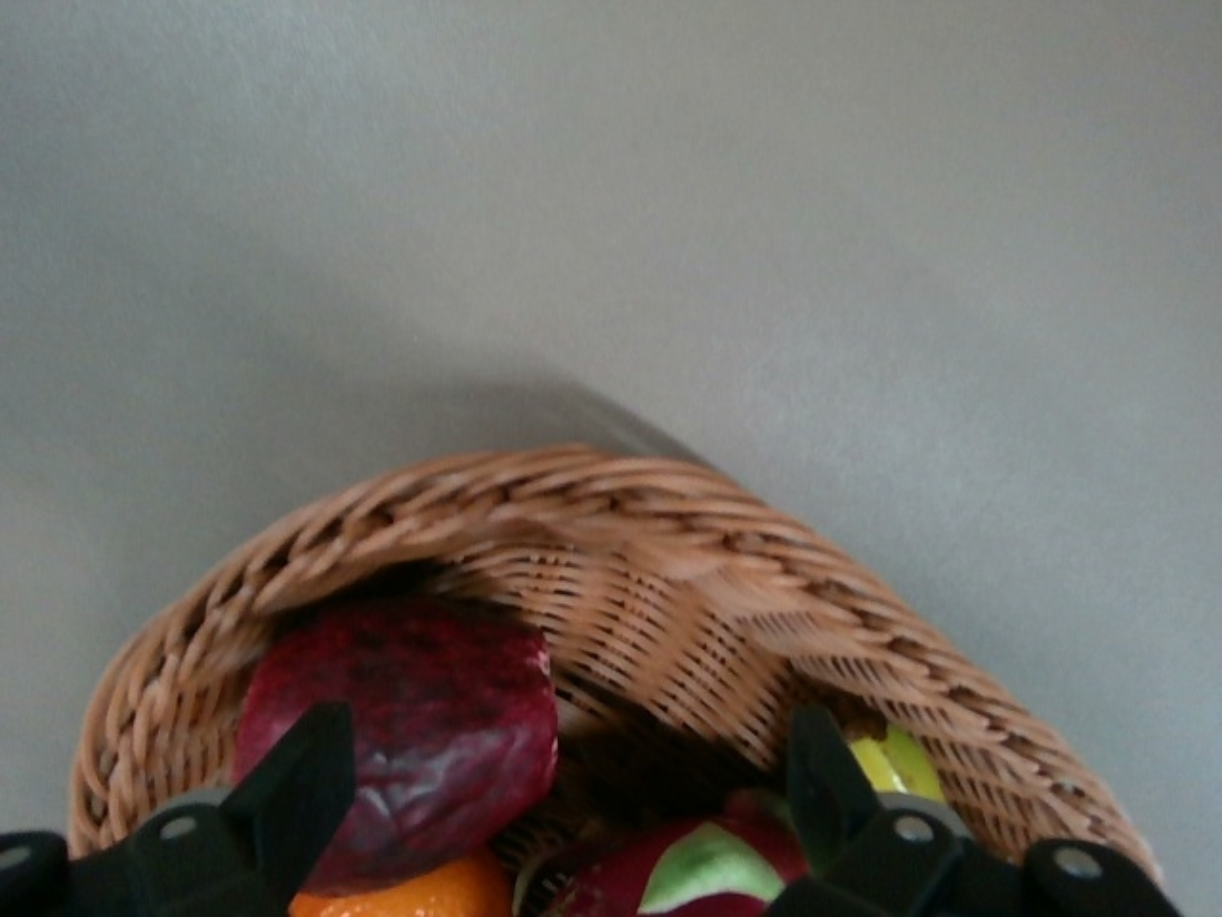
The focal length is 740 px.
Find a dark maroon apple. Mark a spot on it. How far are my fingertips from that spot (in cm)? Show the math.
Where the fingertips would meet: at (570, 746), depth ≈ 16.4 cm
Dark maroon apple: at (443, 682), depth ≈ 17.6 cm
Forward = object depth − fingertip depth = 17.6 − 16.4 = 1.2 cm
Right of the fingertips ≈ -3.1 cm
Down from the fingertips ≈ -1.1 cm
Straight-line distance = √(forward² + right² + down²) = √(1.2² + (-3.1)² + (-1.1)²) = 3.5 cm
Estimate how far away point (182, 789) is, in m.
0.20
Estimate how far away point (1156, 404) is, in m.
0.25
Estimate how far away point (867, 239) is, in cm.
22.8
